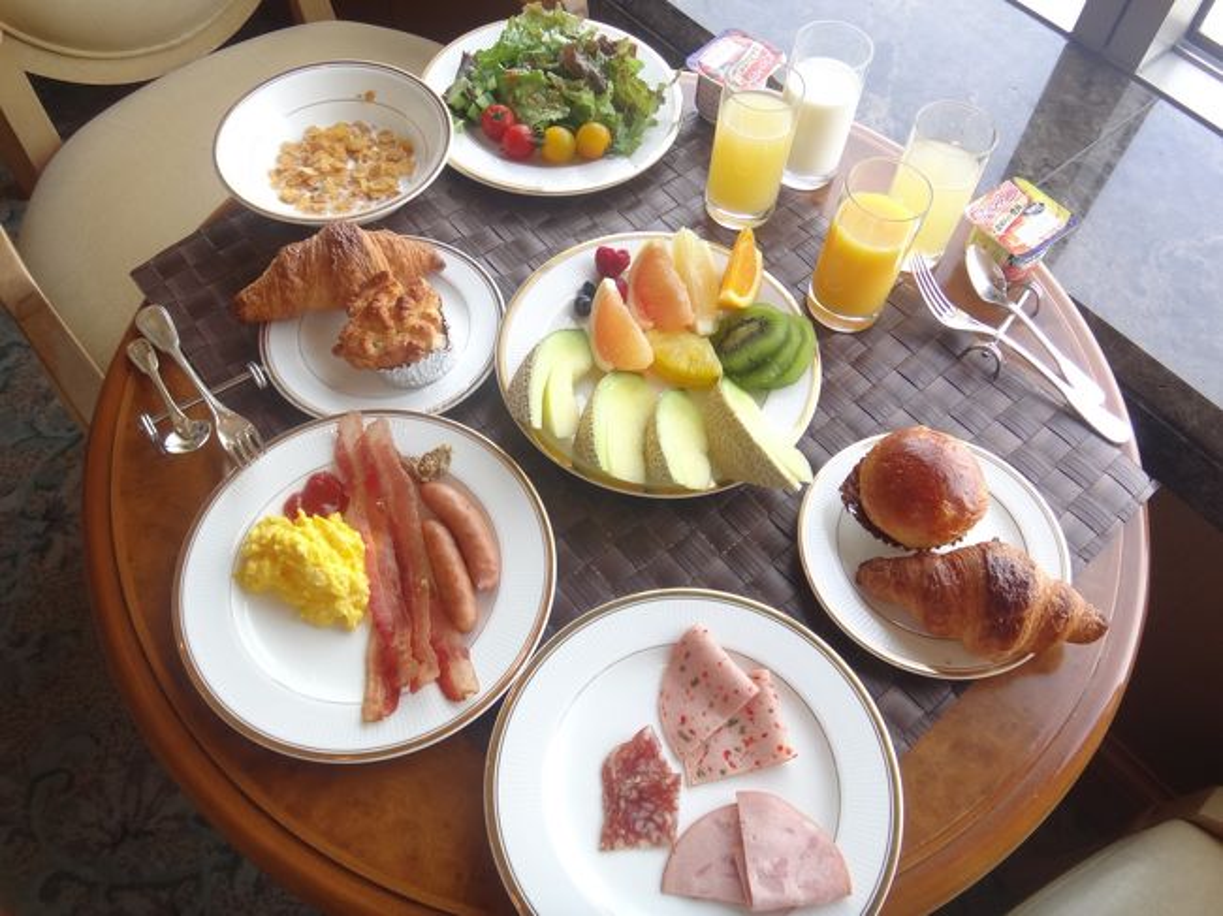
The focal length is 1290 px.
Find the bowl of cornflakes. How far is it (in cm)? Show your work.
Location: (333, 143)
Edge pixels: (213, 158), (450, 126)
Size in pixels = sqrt((450 - 213)**2 + (158 - 126)**2) = 239 px
Physical size ~ 17.7 cm
Distance from the camera = focal length * physical size / size in pixels = 1290 * 17.7 / 239 = 95.5 cm
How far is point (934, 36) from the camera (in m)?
1.209
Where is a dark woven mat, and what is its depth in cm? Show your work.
Location: (729, 518)
Edge pixels: (149, 262), (1112, 525)
Size in pixels = sqrt((1112 - 149)**2 + (525 - 262)**2) = 998 px
Physical size ~ 65.6 cm
Distance from the camera = focal length * physical size / size in pixels = 1290 * 65.6 / 998 = 84.8 cm
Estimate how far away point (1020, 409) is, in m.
0.850
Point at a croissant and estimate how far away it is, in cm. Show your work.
Location: (984, 599)
Edge pixels: (858, 570), (1107, 627)
Size in pixels = sqrt((1107 - 858)**2 + (627 - 570)**2) = 255 px
Physical size ~ 14.3 cm
Distance from the camera = focal length * physical size / size in pixels = 1290 * 14.3 / 255 = 72.3 cm
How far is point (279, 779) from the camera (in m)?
0.699
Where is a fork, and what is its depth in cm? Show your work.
Location: (1028, 356)
Edge pixels: (911, 271), (1129, 439)
Size in pixels = sqrt((1129 - 911)**2 + (439 - 271)**2) = 275 px
Physical size ~ 18.1 cm
Distance from the camera = focal length * physical size / size in pixels = 1290 * 18.1 / 275 = 84.9 cm
